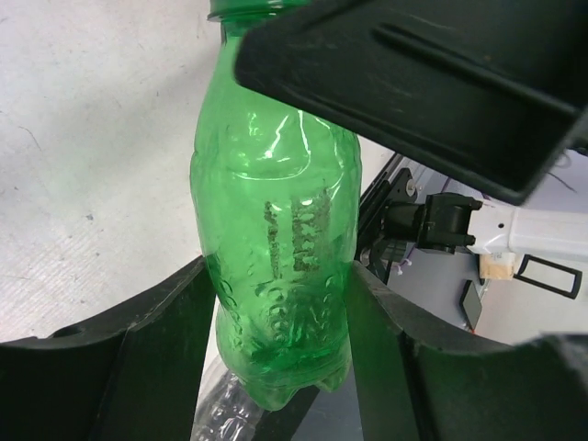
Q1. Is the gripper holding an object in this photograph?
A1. Yes, it is.

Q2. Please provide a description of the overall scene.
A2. A green bottle is held between two black gripper fingers in front of a pale, speckled surface. Part of a clear plastic object is visible at the bottom, and a white and black mechanical arm with cables appears on the right. A dark, flat part of the equipment extends across the upper right of the view.

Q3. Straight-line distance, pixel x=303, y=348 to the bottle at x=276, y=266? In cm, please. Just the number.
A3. 3.8

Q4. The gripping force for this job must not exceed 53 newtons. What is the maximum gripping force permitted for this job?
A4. The maximum permitted gripping force is 53 newtons.

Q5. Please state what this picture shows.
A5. The picture shows a green, translucent plastic bottle held between the black fingers of a gripper.

